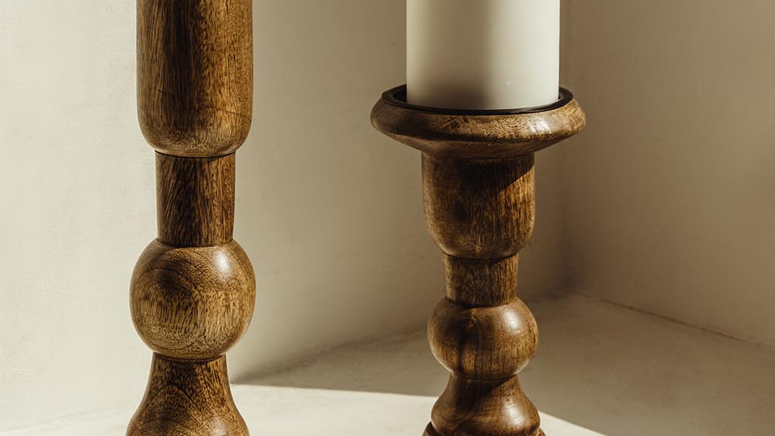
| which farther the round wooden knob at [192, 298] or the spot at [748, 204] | spot at [748, 204] |
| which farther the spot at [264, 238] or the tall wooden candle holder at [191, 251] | spot at [264, 238] |
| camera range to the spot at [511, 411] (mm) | 1059 |
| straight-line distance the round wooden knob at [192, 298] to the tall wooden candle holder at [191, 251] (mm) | 23 |
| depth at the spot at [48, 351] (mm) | 1204 |
